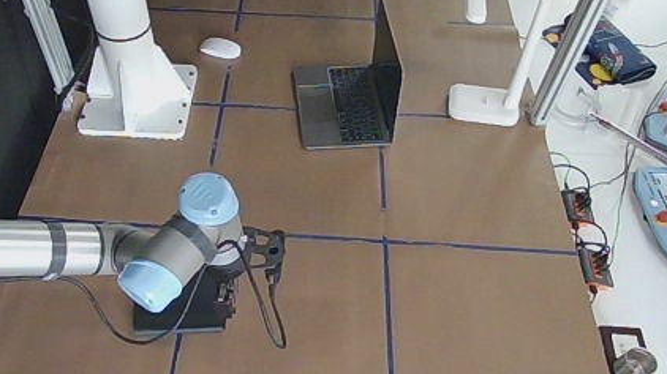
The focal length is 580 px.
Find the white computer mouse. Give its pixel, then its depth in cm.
(211, 46), 159.0 cm
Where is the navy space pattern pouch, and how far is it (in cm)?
(610, 56), 172.3 cm
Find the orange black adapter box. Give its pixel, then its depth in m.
(579, 205), 1.379 m
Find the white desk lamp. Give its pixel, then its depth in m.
(468, 103), 1.452 m
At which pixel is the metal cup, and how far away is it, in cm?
(633, 366), 108.2 cm
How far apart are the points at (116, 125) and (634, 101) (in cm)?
140.4
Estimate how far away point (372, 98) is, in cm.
148.7
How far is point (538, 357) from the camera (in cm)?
108.6
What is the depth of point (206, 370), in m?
1.069
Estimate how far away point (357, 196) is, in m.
1.310
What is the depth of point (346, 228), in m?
1.259
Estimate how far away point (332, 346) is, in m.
1.097
